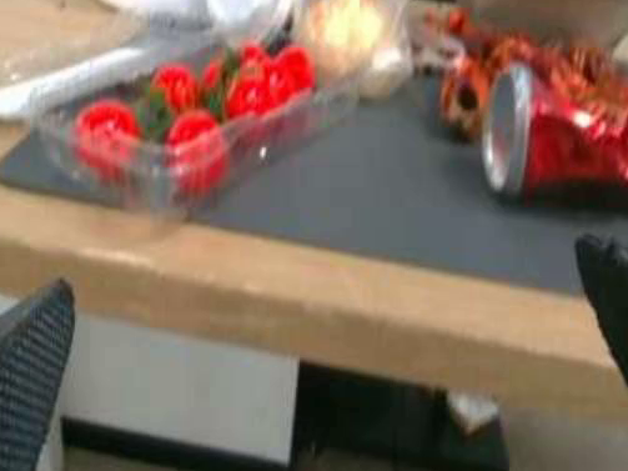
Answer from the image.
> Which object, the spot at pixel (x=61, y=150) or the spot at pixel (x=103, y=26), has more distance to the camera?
The spot at pixel (x=103, y=26)
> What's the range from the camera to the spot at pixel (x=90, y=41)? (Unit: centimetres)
41 cm
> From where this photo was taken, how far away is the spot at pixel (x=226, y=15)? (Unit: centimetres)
44 cm
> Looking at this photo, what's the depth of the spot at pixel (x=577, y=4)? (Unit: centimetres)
49 cm
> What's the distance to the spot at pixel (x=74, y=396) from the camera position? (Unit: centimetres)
108 cm
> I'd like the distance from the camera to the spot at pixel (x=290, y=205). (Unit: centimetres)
29 cm
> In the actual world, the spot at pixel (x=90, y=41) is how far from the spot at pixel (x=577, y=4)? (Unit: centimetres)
37 cm
